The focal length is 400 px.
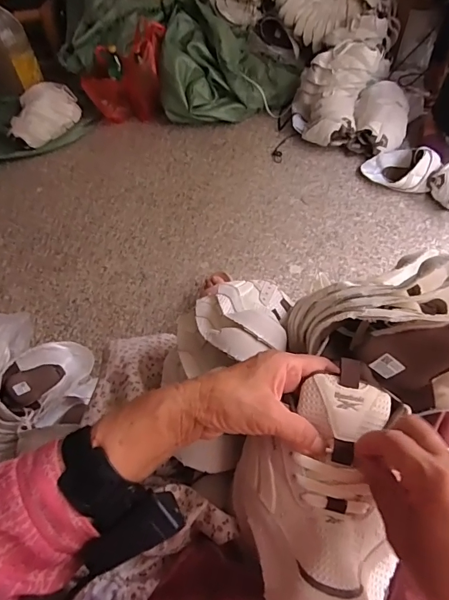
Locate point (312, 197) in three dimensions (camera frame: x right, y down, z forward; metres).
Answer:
(0.275, -0.321, 1.269)

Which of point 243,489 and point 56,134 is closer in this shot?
point 243,489

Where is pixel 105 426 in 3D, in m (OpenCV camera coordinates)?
(-0.088, 0.093, 0.299)

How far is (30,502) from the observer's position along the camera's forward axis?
270mm

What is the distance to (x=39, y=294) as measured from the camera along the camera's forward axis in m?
1.08

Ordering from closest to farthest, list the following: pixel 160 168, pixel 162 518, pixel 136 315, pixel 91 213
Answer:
pixel 162 518
pixel 136 315
pixel 91 213
pixel 160 168

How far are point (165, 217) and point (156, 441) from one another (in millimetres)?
1018

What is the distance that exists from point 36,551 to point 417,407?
36.1cm

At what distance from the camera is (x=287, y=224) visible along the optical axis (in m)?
1.20

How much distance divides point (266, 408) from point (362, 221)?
3.363 ft

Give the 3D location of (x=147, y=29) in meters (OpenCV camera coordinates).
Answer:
(-0.281, -0.981, 1.469)

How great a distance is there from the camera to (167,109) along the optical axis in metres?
1.54

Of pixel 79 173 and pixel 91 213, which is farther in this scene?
pixel 79 173

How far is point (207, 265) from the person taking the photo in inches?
44.20

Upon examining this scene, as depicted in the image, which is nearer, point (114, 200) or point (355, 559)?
point (355, 559)

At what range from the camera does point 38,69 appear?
163.5 centimetres

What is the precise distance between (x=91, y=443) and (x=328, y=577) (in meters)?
0.19

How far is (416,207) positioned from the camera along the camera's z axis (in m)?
1.22

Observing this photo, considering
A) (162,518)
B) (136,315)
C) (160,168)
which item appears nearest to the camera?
(162,518)

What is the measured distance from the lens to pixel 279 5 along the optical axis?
5.086 feet

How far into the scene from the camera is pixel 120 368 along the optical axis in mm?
516

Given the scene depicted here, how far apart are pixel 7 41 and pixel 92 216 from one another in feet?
2.81
